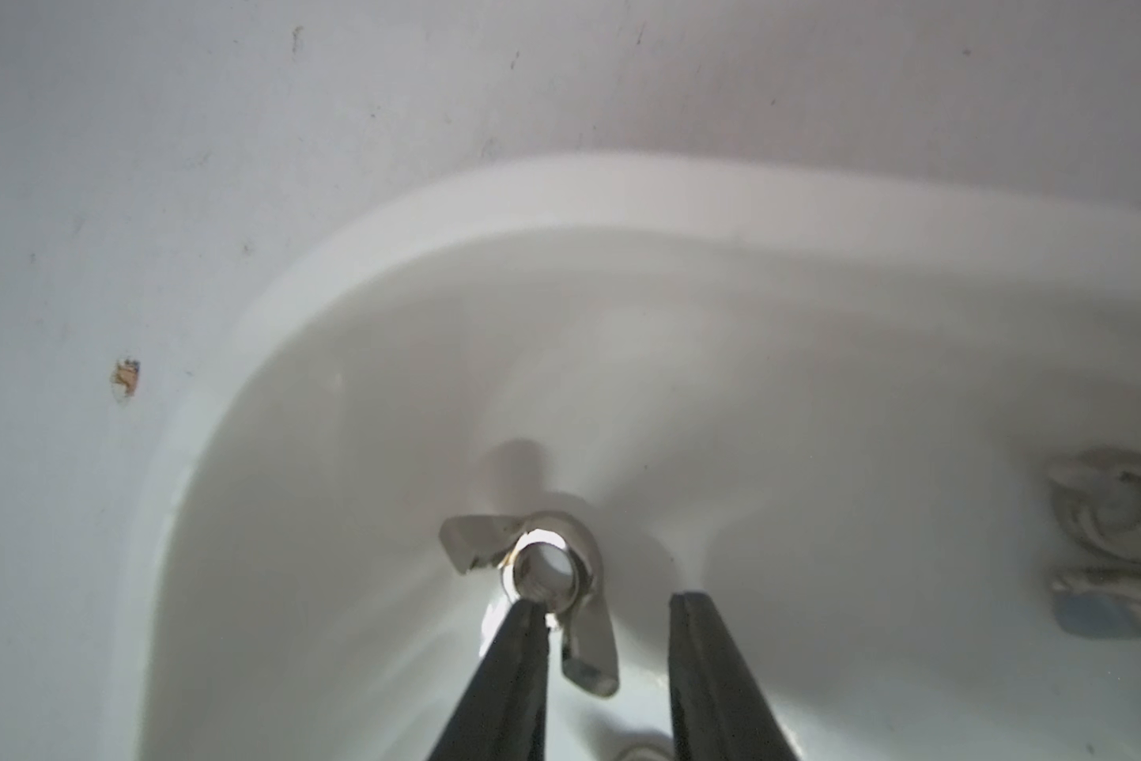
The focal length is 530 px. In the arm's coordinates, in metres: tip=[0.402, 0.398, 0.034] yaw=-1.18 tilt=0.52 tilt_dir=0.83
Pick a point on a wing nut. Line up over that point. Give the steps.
Wing nut: at (545, 569)
Spot straight below the gripper: (582, 591)
Gap right in the image: about -0.007 m
Gap up in the image: about 0.003 m
Image right, in the arm's axes = (cos(yaw), sin(yaw)) = (cos(-1.18), sin(-1.18)) = (0.381, -0.925)
Image up, in the arm's axes = (-sin(yaw), cos(yaw)) = (0.925, 0.381)
Move = gap right * image right + gap up * image up = -0.007 * (0.381, -0.925) + 0.003 * (0.925, 0.381) = (0.000, 0.008) m
Goal = tip + move = (0.402, 0.398) + (0.000, 0.008) = (0.402, 0.406) m
Distance to move = sqrt(0.000^2 + 0.008^2) = 0.008 m
Lined up before the move (within 0.02 m)? 0.008 < 0.02, so yes
